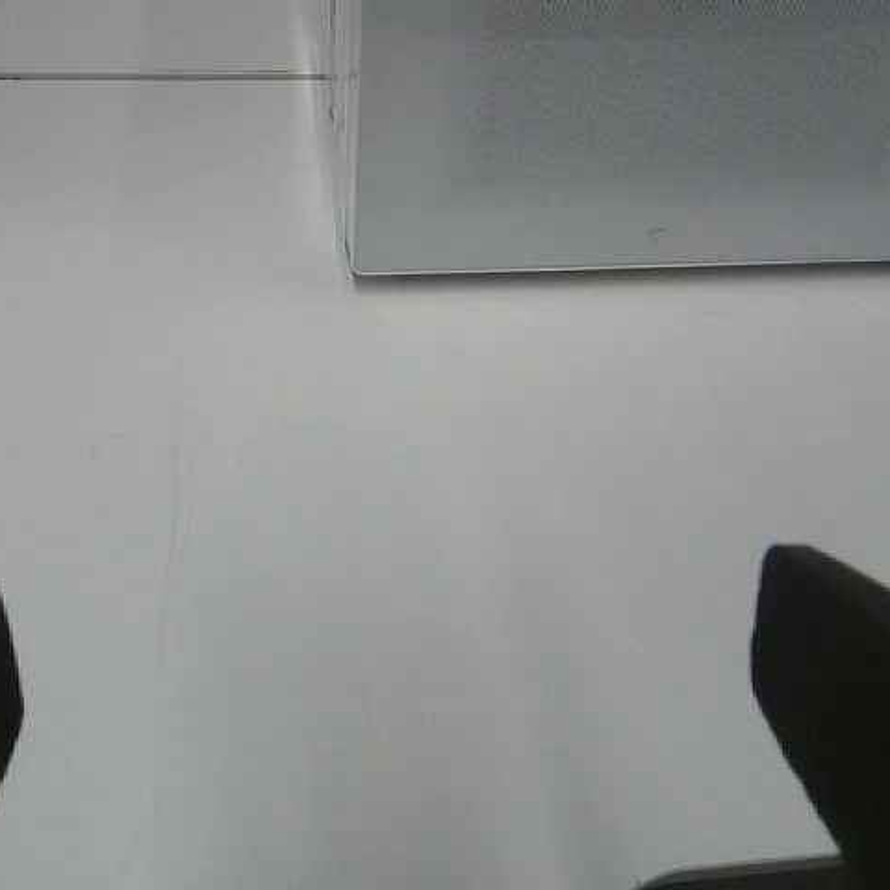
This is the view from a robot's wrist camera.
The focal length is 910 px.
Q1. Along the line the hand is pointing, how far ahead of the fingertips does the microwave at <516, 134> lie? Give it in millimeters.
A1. 375

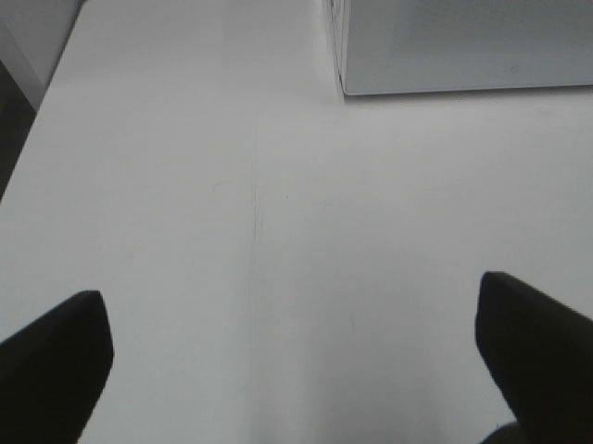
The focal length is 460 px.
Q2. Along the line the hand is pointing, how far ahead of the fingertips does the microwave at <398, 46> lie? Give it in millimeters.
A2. 349

